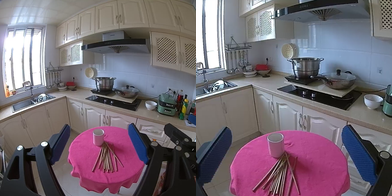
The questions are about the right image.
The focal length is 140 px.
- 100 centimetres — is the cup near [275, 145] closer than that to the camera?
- yes
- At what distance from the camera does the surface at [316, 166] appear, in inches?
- 23.1 inches
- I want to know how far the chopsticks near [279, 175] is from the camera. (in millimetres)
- 537 millimetres
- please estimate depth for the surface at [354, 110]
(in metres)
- 0.923 metres
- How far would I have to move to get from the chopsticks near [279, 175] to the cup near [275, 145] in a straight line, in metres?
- 0.152 metres
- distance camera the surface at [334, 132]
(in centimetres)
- 97.5 centimetres
